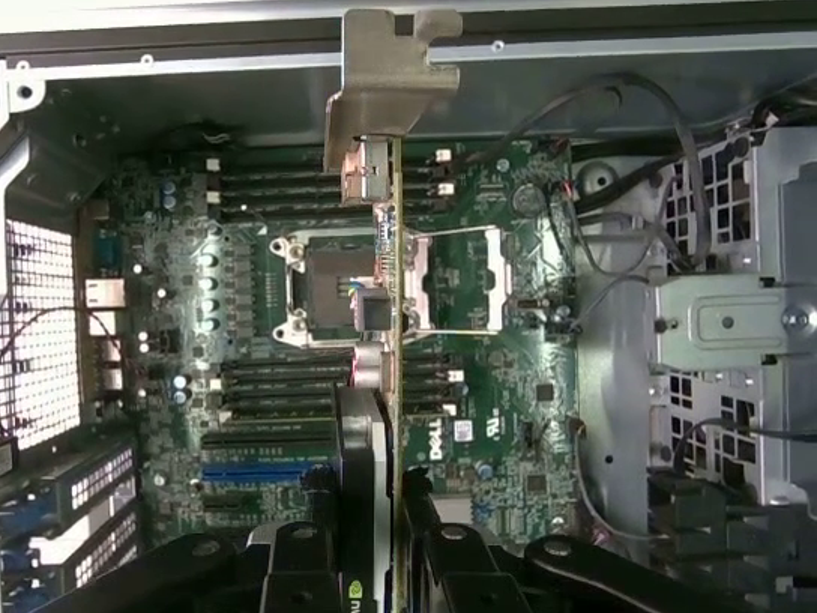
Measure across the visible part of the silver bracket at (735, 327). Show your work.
Physical span: about 4.7 cm
Edge pixels: (735, 274), (735, 367)
Span in pixels = 367 - 274 = 93 px
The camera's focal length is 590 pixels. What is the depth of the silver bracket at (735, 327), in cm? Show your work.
Depth = focal length * physical span / span in pixels = 590 * 4.7 / 93 = 29.8 cm
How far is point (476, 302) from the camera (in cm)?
37.8
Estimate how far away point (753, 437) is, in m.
0.31
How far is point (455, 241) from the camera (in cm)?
37.8
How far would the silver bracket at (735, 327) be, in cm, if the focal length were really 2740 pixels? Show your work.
Depth = focal length * physical span / span in pixels = 2740 * 4.7 / 93 = 138.5 cm
